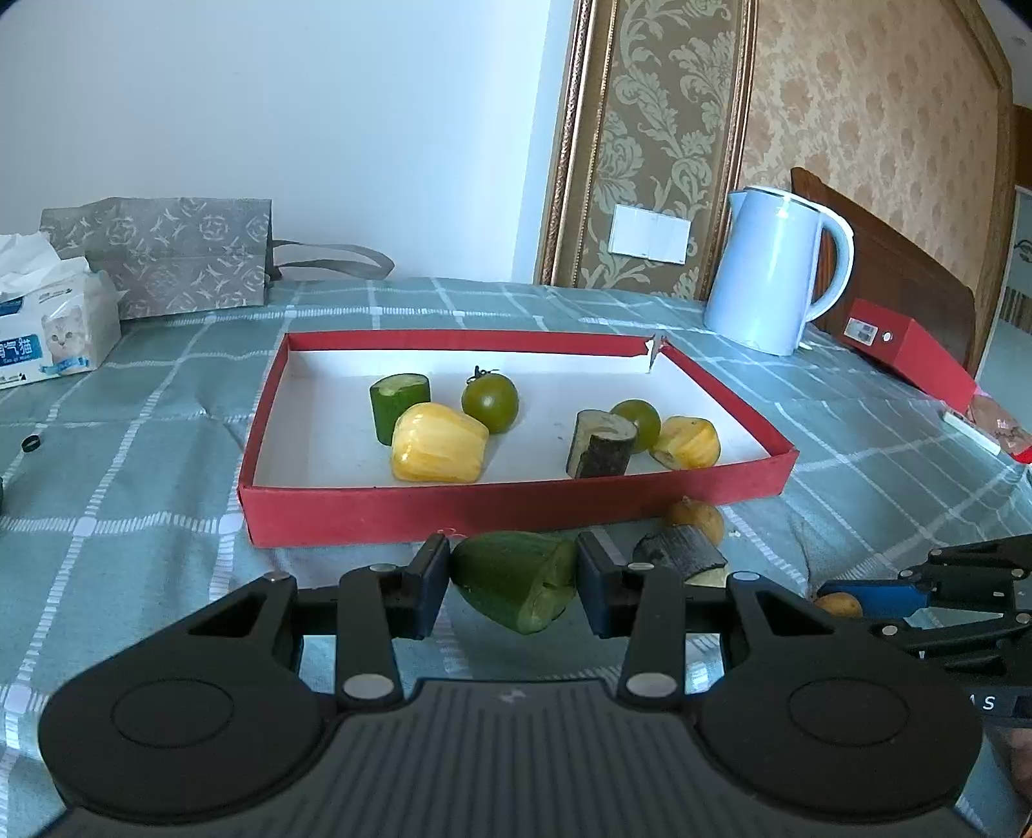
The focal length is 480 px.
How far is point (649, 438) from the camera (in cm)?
29.7
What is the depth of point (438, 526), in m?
0.208
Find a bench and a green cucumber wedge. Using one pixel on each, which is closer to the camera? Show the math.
Bench: at (129, 503), depth ≈ 19.0 cm
Green cucumber wedge: at (516, 577), depth ≈ 12.5 cm
Compare the depths: 12.5 < 19.0
Closer: green cucumber wedge
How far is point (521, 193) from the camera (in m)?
0.789
